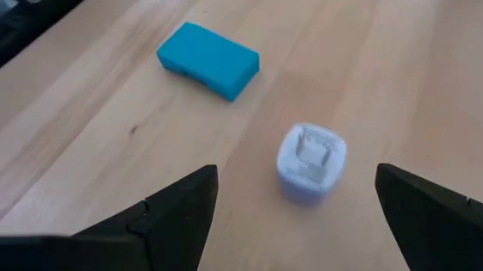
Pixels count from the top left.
Operator: After a quarter turn clockwise, is the teal block at pixel [208, 59] below or above the pale lilac cube at pixel [312, 163]?
Robot: above
Operator: If this image were shown on a transparent display and viewed from its back, is the pale lilac cube at pixel [312, 163] to the left or right of the teal block at pixel [208, 59]?
Robot: left
Operator: If the photo were rotated 90 degrees clockwise, which would be further left: the pale lilac cube at pixel [312, 163] or the teal block at pixel [208, 59]?
Robot: the pale lilac cube
